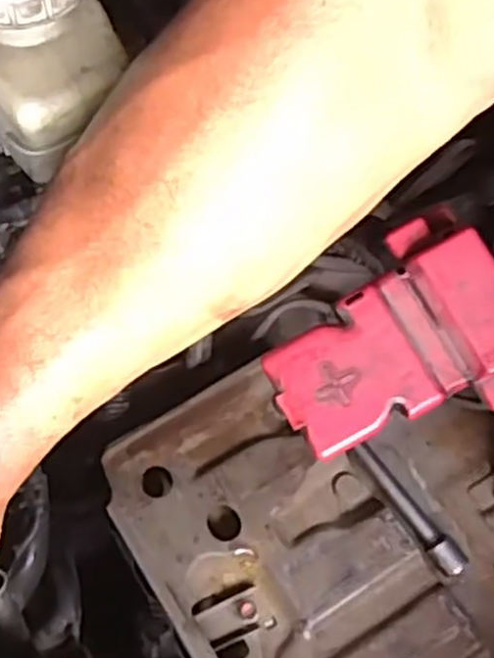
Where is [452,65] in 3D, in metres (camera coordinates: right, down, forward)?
(0.060, -0.079, 0.235)

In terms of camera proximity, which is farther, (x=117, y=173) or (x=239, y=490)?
(x=239, y=490)

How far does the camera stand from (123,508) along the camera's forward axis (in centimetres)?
46.8

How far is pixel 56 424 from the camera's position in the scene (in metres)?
0.29

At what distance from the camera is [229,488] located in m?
0.48

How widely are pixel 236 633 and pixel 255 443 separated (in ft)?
0.38

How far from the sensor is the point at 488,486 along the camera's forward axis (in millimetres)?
474

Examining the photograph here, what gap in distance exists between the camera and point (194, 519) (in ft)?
1.55

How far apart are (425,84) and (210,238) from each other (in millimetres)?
81

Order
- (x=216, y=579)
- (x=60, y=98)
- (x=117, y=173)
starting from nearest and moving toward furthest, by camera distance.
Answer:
(x=117, y=173) < (x=60, y=98) < (x=216, y=579)

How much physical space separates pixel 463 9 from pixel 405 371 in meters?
0.14

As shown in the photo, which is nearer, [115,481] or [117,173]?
[117,173]

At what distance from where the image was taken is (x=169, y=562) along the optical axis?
459 mm

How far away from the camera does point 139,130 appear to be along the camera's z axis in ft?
0.81

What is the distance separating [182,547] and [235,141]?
29.7 centimetres

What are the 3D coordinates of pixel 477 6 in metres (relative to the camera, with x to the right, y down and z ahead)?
(0.063, -0.090, 0.221)

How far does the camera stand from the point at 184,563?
460mm

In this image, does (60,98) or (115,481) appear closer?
(60,98)

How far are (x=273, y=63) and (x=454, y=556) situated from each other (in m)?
0.35

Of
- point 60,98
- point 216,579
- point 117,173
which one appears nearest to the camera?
point 117,173

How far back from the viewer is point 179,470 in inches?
19.05

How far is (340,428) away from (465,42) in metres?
0.14

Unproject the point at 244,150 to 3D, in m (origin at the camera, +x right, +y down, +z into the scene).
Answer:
(-0.002, -0.057, 0.243)
